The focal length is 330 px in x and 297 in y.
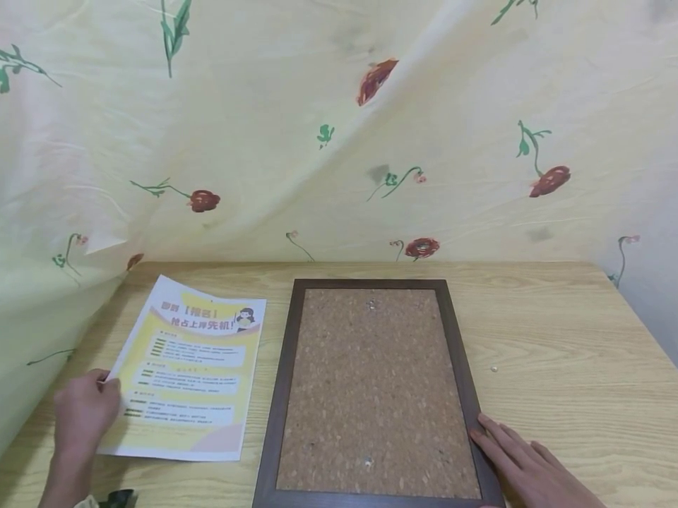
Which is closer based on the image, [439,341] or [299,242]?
[439,341]

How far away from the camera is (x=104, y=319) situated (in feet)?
2.12

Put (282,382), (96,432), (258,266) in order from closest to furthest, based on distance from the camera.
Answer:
1. (96,432)
2. (282,382)
3. (258,266)

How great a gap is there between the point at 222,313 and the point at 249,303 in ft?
0.17

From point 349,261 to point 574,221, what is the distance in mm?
434

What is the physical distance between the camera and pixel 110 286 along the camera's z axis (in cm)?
65.2

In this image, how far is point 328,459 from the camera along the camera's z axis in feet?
1.45

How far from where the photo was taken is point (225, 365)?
1.842ft

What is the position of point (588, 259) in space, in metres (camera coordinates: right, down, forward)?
(0.507, 0.012, 0.685)

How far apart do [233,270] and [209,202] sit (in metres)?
0.20

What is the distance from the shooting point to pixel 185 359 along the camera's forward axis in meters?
0.55

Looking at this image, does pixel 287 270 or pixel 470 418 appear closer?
pixel 470 418

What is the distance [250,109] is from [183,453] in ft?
1.71

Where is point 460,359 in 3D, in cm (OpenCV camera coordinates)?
(19.1, 18.4, 52.8)

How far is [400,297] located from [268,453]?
349 millimetres

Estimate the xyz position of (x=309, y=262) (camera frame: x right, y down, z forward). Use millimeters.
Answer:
(-67, 21, 748)

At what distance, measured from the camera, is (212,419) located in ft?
1.61

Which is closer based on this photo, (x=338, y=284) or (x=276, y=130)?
(x=276, y=130)

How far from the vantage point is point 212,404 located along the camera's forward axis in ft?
1.67

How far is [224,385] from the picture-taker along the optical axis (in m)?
0.54

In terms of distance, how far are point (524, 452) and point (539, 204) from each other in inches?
16.75

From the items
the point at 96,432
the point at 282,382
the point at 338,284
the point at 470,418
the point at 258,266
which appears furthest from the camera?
the point at 258,266

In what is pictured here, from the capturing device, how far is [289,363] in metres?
0.55
